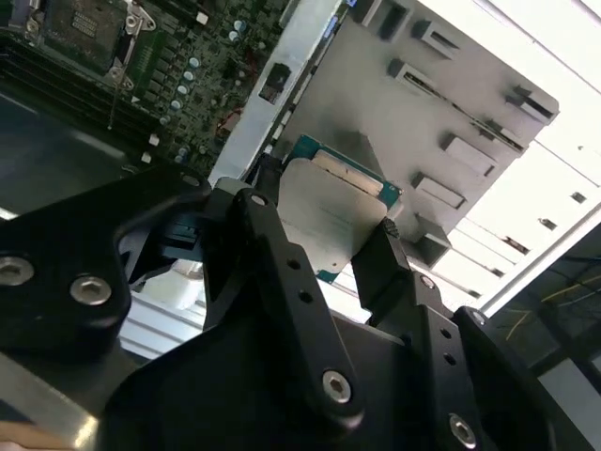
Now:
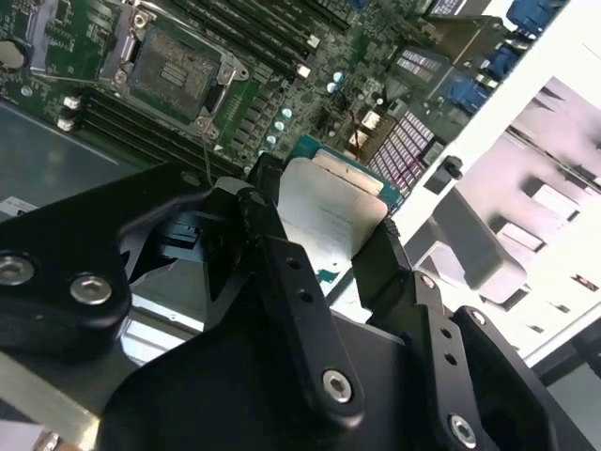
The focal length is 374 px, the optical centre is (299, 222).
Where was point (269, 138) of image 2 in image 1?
[179, 88]
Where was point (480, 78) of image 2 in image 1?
out of view
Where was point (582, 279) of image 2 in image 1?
[512, 241]
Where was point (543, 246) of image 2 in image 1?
[463, 202]
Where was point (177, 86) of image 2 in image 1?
[89, 37]
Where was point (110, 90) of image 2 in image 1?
[25, 40]
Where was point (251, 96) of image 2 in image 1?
[160, 46]
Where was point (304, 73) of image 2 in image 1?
[202, 20]
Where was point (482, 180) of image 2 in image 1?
[396, 134]
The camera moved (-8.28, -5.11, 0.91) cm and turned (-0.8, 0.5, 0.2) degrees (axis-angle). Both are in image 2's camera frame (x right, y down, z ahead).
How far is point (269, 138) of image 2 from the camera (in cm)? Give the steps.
In image 1: (179, 88)
Lens distortion: small
Corrected for the turn = (179, 88) rotated by (0.8, -0.5, -0.2) degrees = (174, 82)
Disparity in x = 174 - 269 = -95 px
Pixels from centre = 174 - 299 = -125 px
Depth = (focal length * move right - pixels from centre * move ahead) / disparity = (374 * (-8.28) - (-125) * 0.91) / (-95) = (-3096.72 - (-113.75)) / (-95) = -2982.97 / (-95) = 31.4 cm
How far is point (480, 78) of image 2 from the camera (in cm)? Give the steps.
In image 1: out of view, so can't triangulate
Depth by eye: about 18.7 cm
